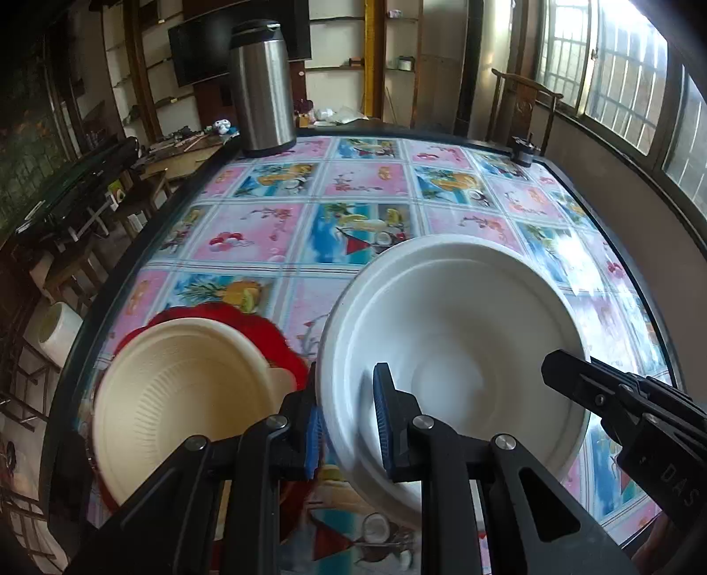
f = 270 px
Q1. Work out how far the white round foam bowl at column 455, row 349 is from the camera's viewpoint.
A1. approx. 13.7 cm

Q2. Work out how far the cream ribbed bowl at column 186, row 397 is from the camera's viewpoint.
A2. approx. 16.1 cm

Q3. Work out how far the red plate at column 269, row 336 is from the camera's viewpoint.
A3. approx. 18.5 cm

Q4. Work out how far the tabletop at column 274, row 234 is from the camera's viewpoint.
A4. approx. 32.0 cm

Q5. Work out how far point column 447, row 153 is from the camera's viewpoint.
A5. approx. 49.5 cm

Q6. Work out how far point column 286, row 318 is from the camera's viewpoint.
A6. approx. 24.4 cm

